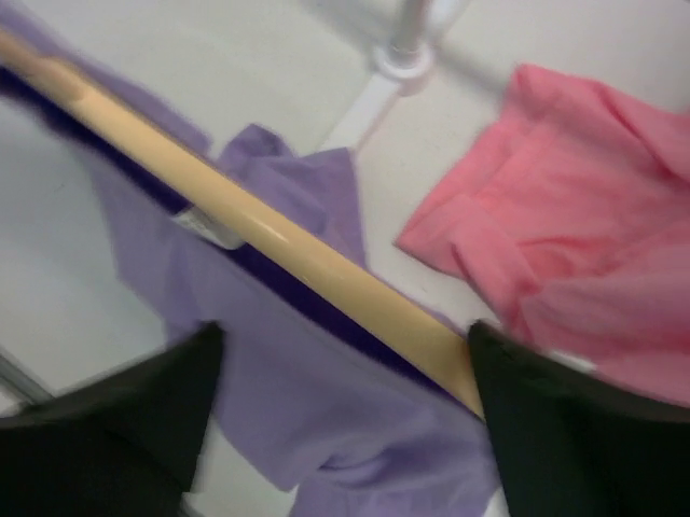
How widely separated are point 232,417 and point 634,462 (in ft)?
0.988

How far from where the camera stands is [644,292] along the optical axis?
0.799ft

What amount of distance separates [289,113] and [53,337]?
30.4cm

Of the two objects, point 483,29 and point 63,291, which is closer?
point 63,291

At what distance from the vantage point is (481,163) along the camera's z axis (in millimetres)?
407

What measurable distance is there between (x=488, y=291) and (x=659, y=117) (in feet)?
0.788

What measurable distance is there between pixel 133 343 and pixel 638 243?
1.524 ft

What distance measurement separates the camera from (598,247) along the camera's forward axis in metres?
0.390

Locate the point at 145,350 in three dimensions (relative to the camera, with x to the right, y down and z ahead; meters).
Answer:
(-0.185, 0.080, 0.380)

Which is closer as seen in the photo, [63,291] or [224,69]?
[63,291]

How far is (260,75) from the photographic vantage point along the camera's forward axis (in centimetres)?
42.6

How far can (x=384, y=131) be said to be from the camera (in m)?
0.417

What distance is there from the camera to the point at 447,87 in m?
0.425

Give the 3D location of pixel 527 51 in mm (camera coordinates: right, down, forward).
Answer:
(183, -217, 433)

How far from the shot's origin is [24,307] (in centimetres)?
38.7

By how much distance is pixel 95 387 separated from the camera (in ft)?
0.277

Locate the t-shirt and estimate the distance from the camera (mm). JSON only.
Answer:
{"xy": [313, 420], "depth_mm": 295}

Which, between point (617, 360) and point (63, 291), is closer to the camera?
point (617, 360)
